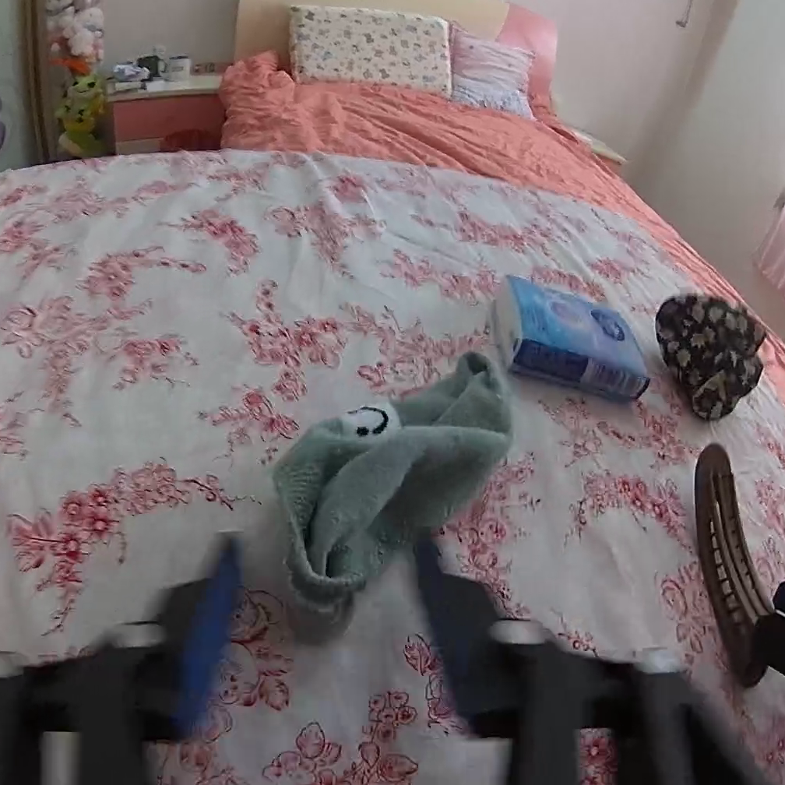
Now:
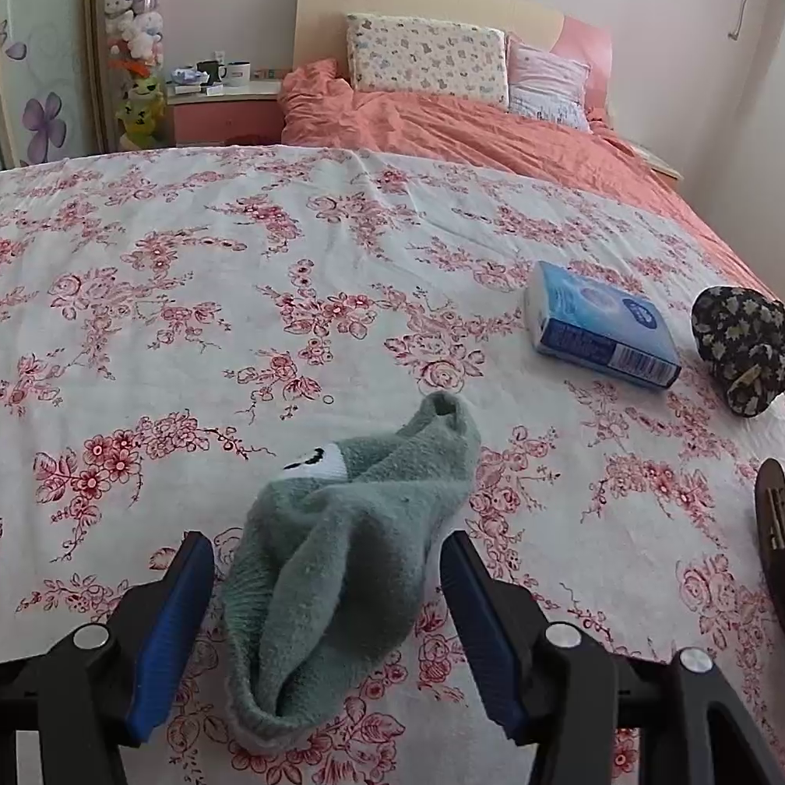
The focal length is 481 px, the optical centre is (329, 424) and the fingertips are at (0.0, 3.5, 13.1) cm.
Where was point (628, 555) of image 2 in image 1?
[610, 574]
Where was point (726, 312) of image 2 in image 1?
[691, 319]
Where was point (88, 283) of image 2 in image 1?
[42, 315]
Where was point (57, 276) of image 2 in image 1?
[8, 307]
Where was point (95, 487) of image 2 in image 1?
[76, 550]
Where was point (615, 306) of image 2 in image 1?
[585, 320]
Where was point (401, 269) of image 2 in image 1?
[367, 287]
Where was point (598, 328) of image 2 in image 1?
[570, 345]
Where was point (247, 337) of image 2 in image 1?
[216, 372]
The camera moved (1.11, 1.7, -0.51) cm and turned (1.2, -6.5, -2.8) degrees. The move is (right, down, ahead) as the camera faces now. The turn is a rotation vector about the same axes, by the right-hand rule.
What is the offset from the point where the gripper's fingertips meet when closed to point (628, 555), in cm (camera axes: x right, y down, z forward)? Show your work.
In image 1: (610, 574)
Lens distortion: too large to triangulate
Depth by eye ~ 13.6 cm
Right of the camera ~ 10.2 cm
Down from the camera ~ 4.5 cm
Offset = (right, down, depth) - fingertips = (10.2, 4.5, 13.6) - (0.0, 3.5, 13.1) = (10.2, 1.0, 0.5) cm
If I closed now, would that point be between the fingertips? no
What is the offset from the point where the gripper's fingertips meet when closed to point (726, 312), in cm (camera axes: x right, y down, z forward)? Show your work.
In image 1: (691, 319)
Lens distortion: too large to triangulate
Depth by eye ~ 18.6 cm
Right of the camera ~ 21.2 cm
Down from the camera ~ -6.0 cm
Offset = (right, down, depth) - fingertips = (21.2, -6.0, 18.6) - (0.0, 3.5, 13.1) = (21.2, -9.5, 5.5) cm
If I closed now, would that point be between the fingertips? no
